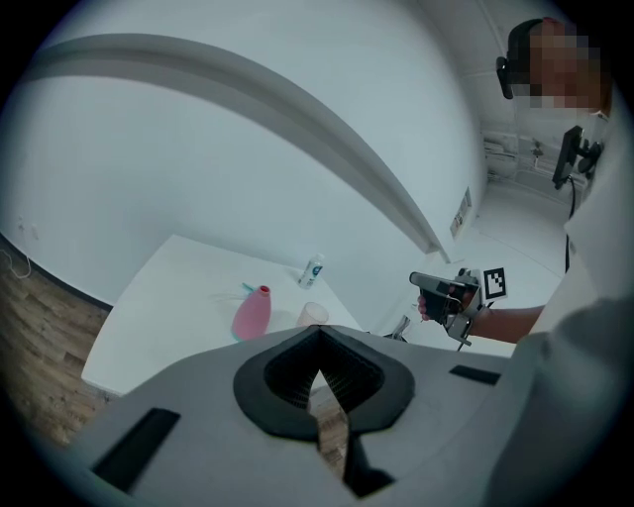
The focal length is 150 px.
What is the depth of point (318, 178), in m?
0.698
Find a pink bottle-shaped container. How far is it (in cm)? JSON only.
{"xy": [252, 313], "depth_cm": 29.4}
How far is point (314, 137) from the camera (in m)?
0.596
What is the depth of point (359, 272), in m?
1.137
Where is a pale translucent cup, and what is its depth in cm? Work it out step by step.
Location: (313, 315)
Edges: (300, 314), (328, 314)
Size in pixels = 328 - 300 = 28 px
Physical size ≈ 7.9 cm
Depth = focal length * physical size / size in pixels = 150 * 7.9 / 28 = 42.3 cm
